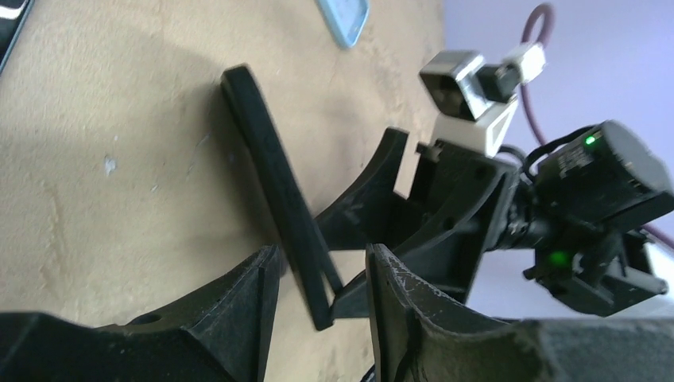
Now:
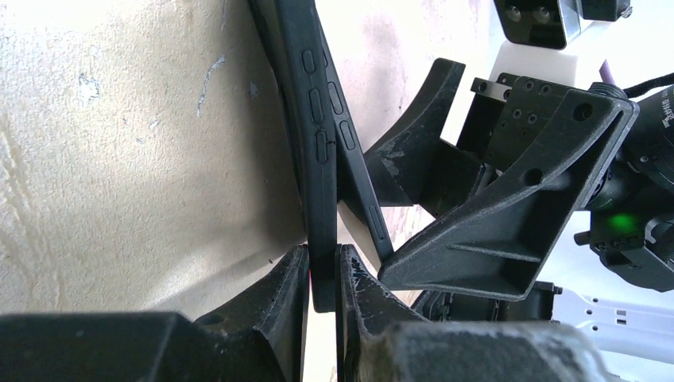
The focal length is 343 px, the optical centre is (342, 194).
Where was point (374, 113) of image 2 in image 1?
[336, 173]
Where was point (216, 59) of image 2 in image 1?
[202, 137]
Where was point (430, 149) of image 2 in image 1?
[385, 200]
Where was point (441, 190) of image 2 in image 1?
[393, 233]
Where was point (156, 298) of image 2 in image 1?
hidden
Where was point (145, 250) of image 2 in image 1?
[143, 284]
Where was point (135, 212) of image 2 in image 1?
[137, 254]
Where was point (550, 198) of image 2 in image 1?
[465, 232]
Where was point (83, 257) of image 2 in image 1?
[97, 288]
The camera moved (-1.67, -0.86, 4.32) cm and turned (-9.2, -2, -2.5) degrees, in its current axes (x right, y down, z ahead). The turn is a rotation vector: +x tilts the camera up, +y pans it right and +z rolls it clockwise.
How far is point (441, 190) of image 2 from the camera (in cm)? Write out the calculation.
Same point in image 1: (393, 233)
Lens distortion: small
Corrected for the turn = (393, 233) rotated by (9.2, 2, 2.5) degrees = (404, 180)
Parallax in x = 404 - 441 = -37 px
Pixels from centre = 404 - 342 = 62 px
Depth = (focal length * move right - pixels from centre * move ahead) / parallax = (343 * (-1.67) - 62 * 4.32) / (-37) = (-572.81 - 267.84) / (-37) = -840.65 / (-37) = 22.7 cm
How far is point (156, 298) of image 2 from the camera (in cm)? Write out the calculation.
Same point in image 1: hidden, so can't triangulate
Depth ~ 13.3 cm
